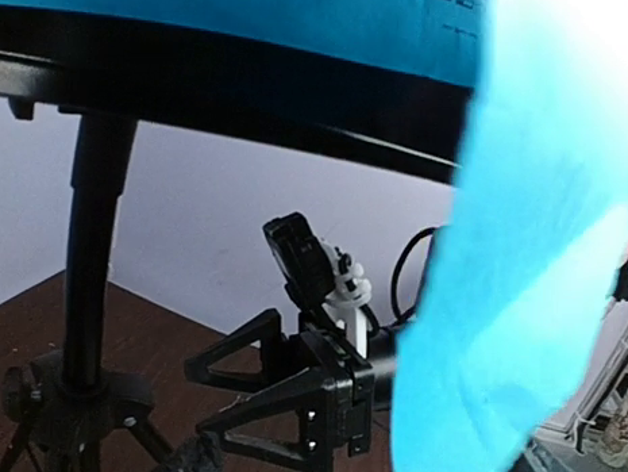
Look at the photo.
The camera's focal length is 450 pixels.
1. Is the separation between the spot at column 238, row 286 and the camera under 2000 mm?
Yes.
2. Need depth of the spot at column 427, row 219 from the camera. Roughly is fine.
Around 705 mm.
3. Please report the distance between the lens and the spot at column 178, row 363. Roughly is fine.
About 659 mm.
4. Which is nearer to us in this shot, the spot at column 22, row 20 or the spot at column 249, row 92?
Closer: the spot at column 22, row 20
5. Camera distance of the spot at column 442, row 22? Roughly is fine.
Roughly 161 mm.
